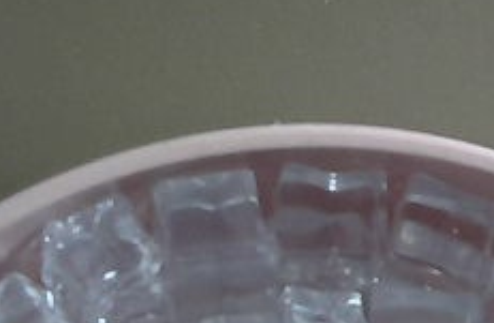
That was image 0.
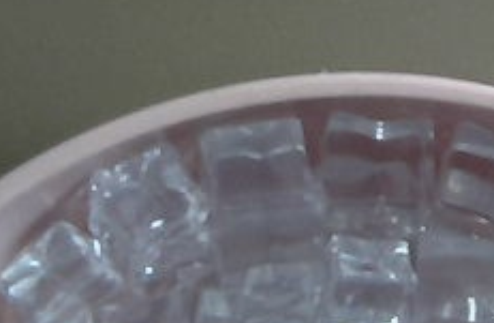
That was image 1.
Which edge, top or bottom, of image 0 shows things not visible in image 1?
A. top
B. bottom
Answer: A
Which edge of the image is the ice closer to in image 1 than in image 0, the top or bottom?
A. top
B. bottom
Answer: A
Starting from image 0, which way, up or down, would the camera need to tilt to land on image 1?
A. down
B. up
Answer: A
